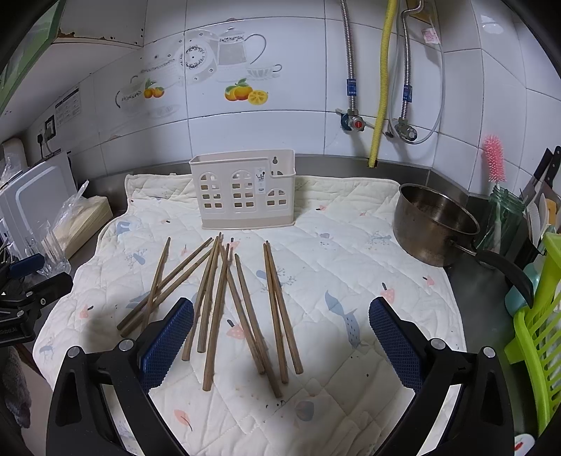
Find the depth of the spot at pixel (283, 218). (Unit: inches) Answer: 16.9 in
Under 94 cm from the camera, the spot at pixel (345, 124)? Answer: yes
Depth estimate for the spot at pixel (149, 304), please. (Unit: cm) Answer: 26.0 cm
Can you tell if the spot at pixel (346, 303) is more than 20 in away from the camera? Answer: no
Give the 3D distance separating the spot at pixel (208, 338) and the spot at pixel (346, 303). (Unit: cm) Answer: 18.4 cm
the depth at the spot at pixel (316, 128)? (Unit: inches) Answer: 18.5 in
